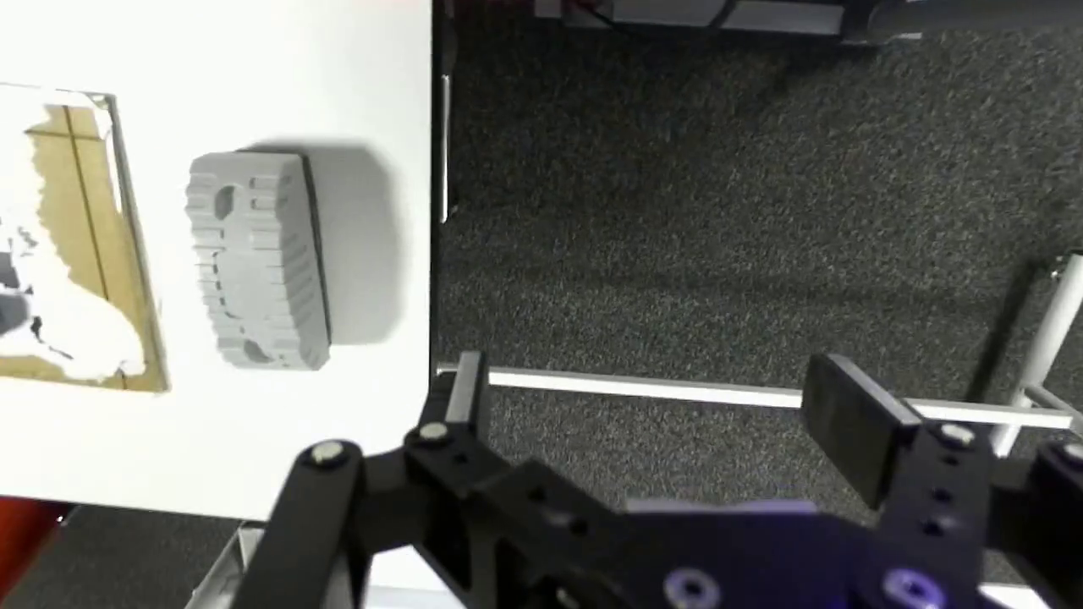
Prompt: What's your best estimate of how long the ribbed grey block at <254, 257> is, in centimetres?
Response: I make the ribbed grey block at <254, 257> about 12.6 cm.

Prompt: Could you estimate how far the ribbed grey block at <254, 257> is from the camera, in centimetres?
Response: The depth is 33.2 cm.

